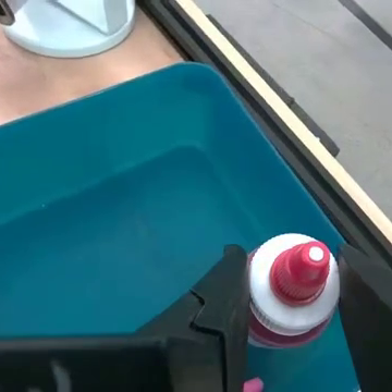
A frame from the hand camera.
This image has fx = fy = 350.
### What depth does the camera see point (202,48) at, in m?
It's roughly 0.290 meters from the lens.

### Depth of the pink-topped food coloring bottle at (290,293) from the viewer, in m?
0.088 meters from the camera.

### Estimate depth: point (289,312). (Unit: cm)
The depth is 9.2 centimeters.

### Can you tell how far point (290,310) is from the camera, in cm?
Close to 9.2 centimeters.

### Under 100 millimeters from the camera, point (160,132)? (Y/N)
N.

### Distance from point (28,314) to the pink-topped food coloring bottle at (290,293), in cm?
About 17.5 centimeters apart.

